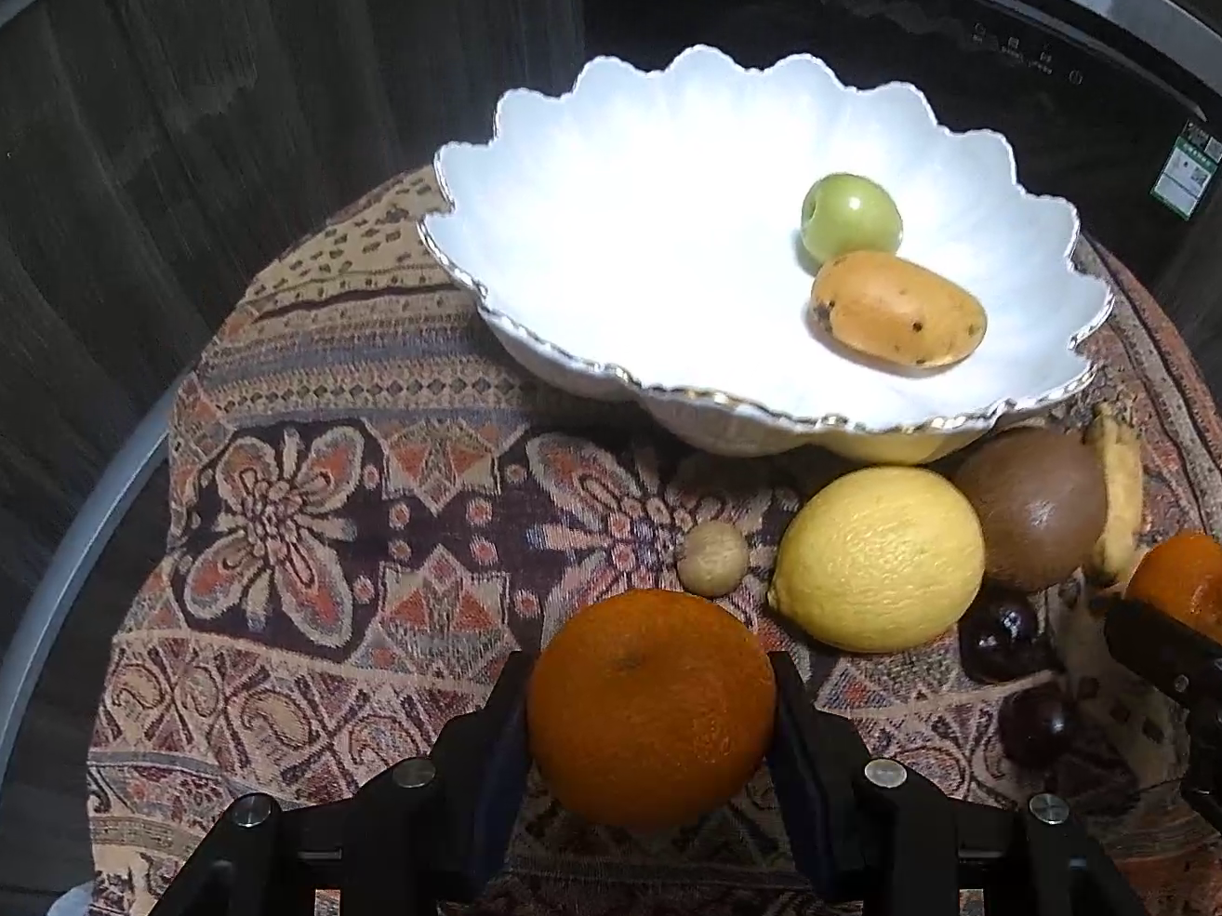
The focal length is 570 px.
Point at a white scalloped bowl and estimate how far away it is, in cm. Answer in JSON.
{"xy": [620, 234], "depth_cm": 25.0}
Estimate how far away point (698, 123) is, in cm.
26.7
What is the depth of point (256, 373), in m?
0.229
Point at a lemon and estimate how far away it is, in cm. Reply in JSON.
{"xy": [879, 565], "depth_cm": 13.6}
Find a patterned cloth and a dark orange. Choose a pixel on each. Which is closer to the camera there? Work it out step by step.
Patterned cloth: pixel (393, 511), depth ≈ 19.1 cm
Dark orange: pixel (652, 696), depth ≈ 9.0 cm
Compare the depths: 9.0 < 19.1
Closer to the camera: dark orange
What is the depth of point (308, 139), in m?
0.296
